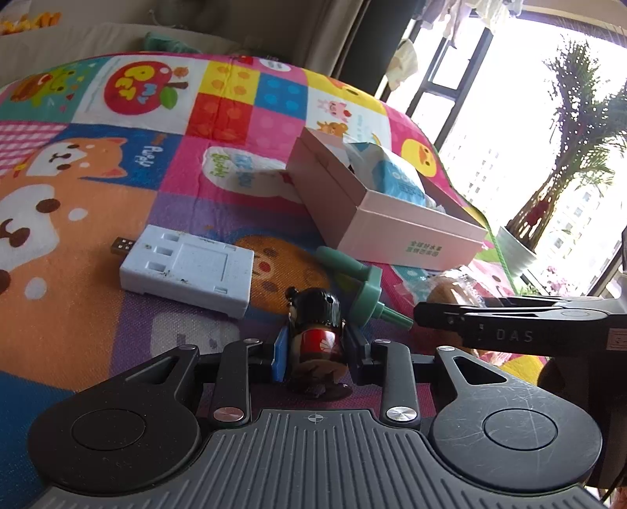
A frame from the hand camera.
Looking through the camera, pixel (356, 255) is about 26.2 centimetres away.
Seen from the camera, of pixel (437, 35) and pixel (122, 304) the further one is pixel (437, 35).
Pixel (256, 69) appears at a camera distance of 46.0 centimetres.
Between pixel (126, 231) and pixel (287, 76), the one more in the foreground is pixel (126, 231).
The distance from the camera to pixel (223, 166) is 32.8 centimetres.
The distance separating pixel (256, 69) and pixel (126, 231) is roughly 44.0 centimetres.
